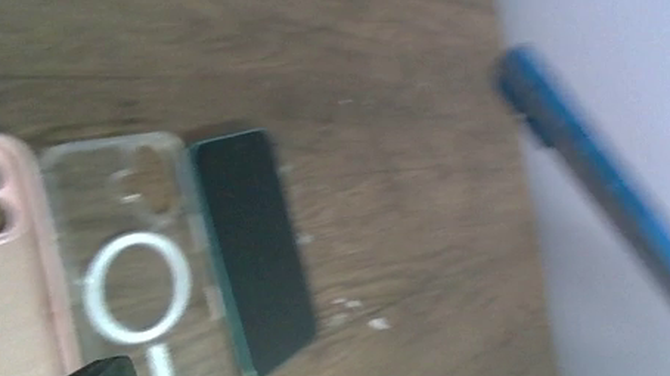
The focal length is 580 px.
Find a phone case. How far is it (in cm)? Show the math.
Pixel: (132, 241)
Opposite edges: (71, 304), (210, 271)
Size in the image = sqrt((210 - 71)**2 + (304 - 271)**2) = 143 px
Actual size ~ 7.7 cm
Depth = focal length * actual size / size in the image = 580 * 7.7 / 143 = 31.2 cm
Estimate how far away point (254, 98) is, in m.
0.39
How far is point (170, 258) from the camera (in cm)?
31.1
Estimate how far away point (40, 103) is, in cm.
26.7
